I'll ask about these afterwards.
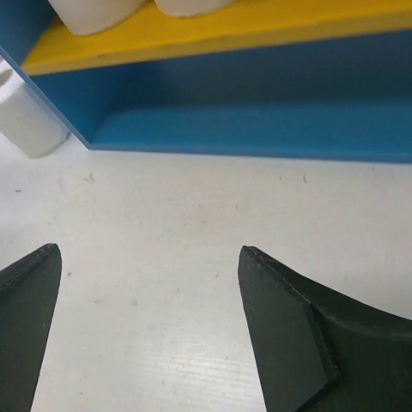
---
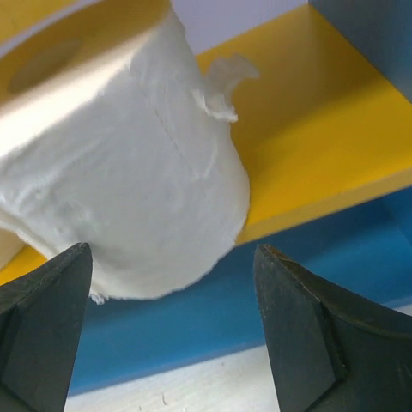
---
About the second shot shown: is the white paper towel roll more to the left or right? left
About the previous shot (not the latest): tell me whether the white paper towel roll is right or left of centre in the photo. left
